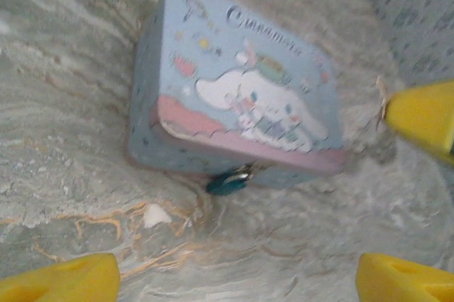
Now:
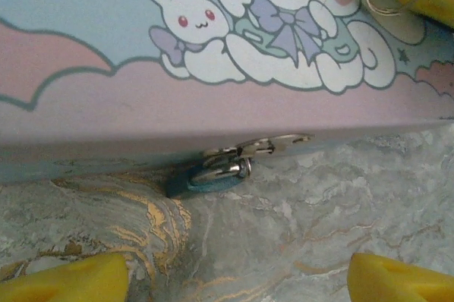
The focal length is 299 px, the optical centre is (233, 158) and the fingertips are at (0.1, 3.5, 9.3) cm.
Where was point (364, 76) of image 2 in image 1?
[297, 147]
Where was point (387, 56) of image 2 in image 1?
[308, 142]
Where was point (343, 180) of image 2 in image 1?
[293, 211]
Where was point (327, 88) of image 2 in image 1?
[282, 148]
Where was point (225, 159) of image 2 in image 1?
[242, 172]
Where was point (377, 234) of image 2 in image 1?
[311, 246]
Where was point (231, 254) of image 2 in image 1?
[231, 229]
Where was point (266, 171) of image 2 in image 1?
[253, 195]
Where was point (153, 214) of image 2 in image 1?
[199, 199]
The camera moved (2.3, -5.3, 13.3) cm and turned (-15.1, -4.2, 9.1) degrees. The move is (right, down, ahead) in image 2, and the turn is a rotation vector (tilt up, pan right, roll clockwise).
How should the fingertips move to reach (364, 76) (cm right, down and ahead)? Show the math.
In image 1: (297, 147)
Lens distortion: small
Corrected for the turn = (297, 147) rotated by (15.1, 4.2, -9.1) degrees = (315, 52)
Parallax in x = 315 − 364 = -49 px
Pixels from centre = 315 − 233 = 82 px
Depth = (focal length × move right − pixels from centre × move ahead) ÷ parallax = (299 × 2.3 − 82 × 13.3) ÷ (-49) = (687.7 − 1090.6) ÷ (-49) = -402.9 ÷ (-49) = 8.2 cm
Right of the camera = (x − centre x) × depth ÷ focal length = (364 − 233) × 8.2 ÷ 299 = 3.6 cm
Down from the camera = (y − centre y) × depth ÷ focal length = (76 − 158) × 8.2 ÷ 299 = -2.2 cm
Offset = (right, down, depth) − fingertips = (3.6, -2.2, 8.2) − (0.1, 3.5, 9.3) = (3.5, -5.7, -1.1) cm
Between the fingers? no
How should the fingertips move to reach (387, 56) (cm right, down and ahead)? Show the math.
In image 1: (308, 142)
Lens distortion: small
Corrected for the turn = (308, 142) rotated by (15.1, 4.2, -9.1) degrees = (326, 44)
Parallax in x = 326 − 387 = -61 px
Pixels from centre = 326 − 233 = 93 px
Depth = (focal length × move right − pixels from centre × move ahead) ÷ parallax = (299 × 2.3 − 93 × 13.3) ÷ (-61) = (687.7 − 1236.9) ÷ (-61) = -549.2 ÷ (-61) = 9.0 cm
Right of the camera = (x − centre x) × depth ÷ focal length = (387 − 233) × 9.0 ÷ 299 = 4.6 cm
Down from the camera = (y − centre y) × depth ÷ focal length = (56 − 158) × 9.0 ÷ 299 = -3.1 cm
Offset = (right, down, depth) − fingertips = (4.6, -3.1, 9.0) − (0.1, 3.5, 9.3) = (4.5, -6.6, -0.3) cm
Between the fingers? no
